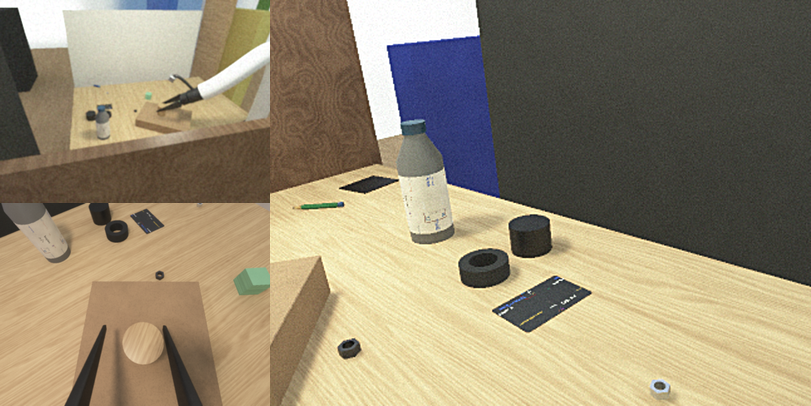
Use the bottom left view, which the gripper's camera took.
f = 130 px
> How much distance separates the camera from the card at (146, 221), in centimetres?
34.8
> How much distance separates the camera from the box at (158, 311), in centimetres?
19.7
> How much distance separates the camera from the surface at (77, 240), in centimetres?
33.2
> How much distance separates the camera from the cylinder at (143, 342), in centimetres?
13.0
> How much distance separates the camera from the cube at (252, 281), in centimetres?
22.3
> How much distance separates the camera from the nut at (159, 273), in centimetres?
27.5
